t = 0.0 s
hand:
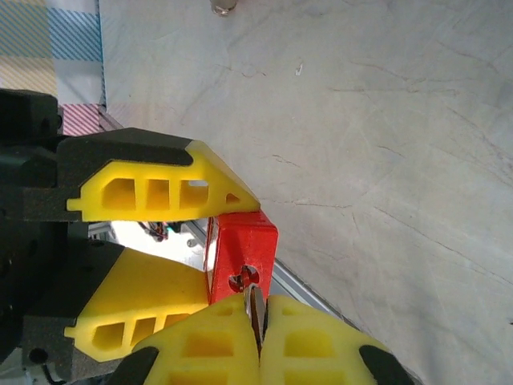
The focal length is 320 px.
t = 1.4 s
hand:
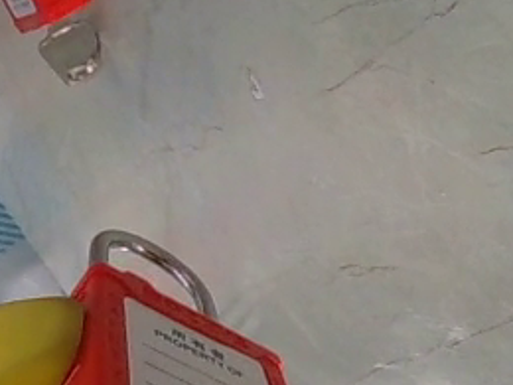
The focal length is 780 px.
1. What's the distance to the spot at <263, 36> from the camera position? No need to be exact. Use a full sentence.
In camera coordinates, the spot at <263, 36> has a depth of 230 millimeters.
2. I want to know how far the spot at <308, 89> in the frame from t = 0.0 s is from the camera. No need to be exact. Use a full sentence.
The photo places the spot at <308, 89> in the frame from t = 0.0 s at a depth of 227 millimeters.
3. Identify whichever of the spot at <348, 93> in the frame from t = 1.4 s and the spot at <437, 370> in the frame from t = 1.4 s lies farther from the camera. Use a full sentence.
Measured from the camera, the farther of the spot at <348, 93> in the frame from t = 1.4 s and the spot at <437, 370> in the frame from t = 1.4 s is the spot at <437, 370> in the frame from t = 1.4 s.
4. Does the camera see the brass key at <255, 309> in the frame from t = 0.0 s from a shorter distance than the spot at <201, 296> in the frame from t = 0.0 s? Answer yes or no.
yes
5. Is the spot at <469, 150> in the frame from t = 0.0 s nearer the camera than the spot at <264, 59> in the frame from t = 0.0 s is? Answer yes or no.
yes
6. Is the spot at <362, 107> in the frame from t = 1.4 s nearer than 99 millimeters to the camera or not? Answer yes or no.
no
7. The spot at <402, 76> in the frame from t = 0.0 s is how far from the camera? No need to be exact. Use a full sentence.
The spot at <402, 76> in the frame from t = 0.0 s has a depth from the camera of 173 millimeters.
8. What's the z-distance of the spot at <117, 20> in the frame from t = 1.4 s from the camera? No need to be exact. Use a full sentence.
The depth of the spot at <117, 20> in the frame from t = 1.4 s is 295 millimeters.
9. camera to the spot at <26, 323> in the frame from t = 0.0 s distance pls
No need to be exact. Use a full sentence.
Measured from the camera, the spot at <26, 323> in the frame from t = 0.0 s is 100 millimeters away.
